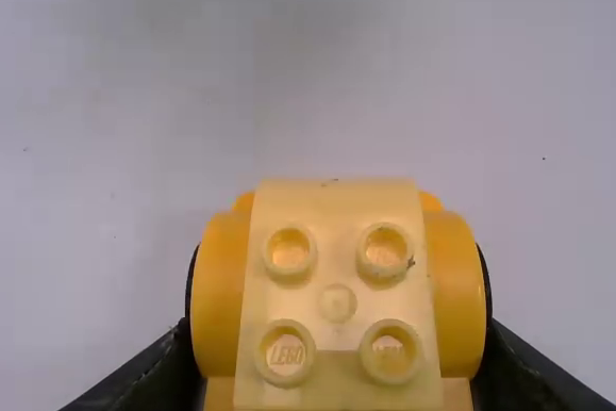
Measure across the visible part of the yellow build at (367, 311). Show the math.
Real span ≈ 5.4 cm
Endpoints: (190, 311), (485, 311)
Span in pixels = 485 - 190 = 295 px
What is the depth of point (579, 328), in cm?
10.4
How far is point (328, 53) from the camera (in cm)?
15.0
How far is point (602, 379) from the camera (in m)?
0.098
